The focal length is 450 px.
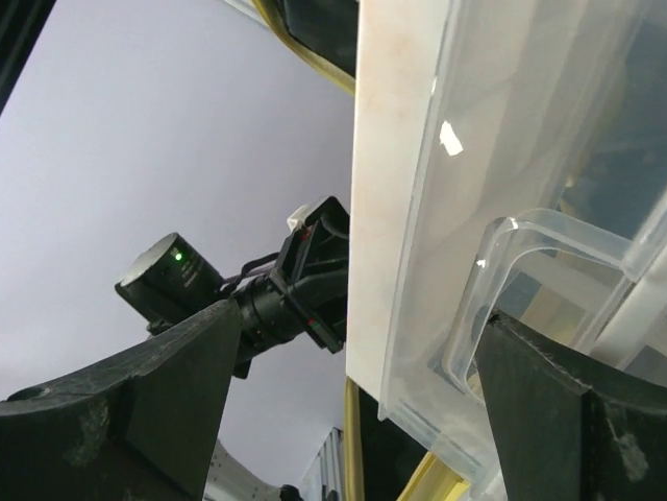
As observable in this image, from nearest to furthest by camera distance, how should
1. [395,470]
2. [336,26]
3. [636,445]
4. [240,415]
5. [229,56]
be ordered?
[636,445]
[336,26]
[395,470]
[229,56]
[240,415]

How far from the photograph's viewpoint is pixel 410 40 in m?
0.108

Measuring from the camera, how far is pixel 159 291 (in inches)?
13.12

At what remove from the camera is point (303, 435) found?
42.71 inches

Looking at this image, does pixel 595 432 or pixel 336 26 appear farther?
pixel 336 26

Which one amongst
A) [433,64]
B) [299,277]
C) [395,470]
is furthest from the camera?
[395,470]

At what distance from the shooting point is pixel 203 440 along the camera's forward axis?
117mm

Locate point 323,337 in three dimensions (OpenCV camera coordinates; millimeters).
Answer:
(-6, 61, 316)

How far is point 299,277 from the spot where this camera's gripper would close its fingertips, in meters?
0.160

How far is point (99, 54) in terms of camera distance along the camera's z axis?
2.895ft

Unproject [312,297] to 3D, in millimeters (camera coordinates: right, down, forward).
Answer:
(-14, 32, 301)

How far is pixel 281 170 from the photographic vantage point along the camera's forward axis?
0.971 metres

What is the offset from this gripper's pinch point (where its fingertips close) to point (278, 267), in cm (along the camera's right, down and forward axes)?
(-4.4, -0.8, 16.7)

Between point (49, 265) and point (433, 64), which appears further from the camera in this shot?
point (49, 265)

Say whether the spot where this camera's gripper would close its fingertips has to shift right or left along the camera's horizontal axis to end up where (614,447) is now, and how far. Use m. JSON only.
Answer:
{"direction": "right", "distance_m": 0.034}

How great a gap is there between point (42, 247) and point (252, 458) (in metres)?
0.654

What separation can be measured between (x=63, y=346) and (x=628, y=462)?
109.5 centimetres

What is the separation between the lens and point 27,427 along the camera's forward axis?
57 millimetres

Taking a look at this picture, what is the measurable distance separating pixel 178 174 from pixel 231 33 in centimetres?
29.8

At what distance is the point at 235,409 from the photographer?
106.5 cm

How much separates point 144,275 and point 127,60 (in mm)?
729

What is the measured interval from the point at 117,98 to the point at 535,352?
979 millimetres

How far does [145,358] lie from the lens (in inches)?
3.75

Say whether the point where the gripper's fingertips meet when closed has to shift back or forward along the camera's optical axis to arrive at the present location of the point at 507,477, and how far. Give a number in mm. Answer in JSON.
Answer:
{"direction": "back", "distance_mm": 39}

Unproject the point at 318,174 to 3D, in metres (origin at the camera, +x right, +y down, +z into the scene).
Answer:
(-0.030, -0.162, 0.977)

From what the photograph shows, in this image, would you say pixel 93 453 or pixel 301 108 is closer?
pixel 93 453

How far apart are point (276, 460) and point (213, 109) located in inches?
32.13
